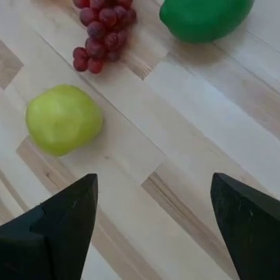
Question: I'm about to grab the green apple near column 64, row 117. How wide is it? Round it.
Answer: 3 inches.

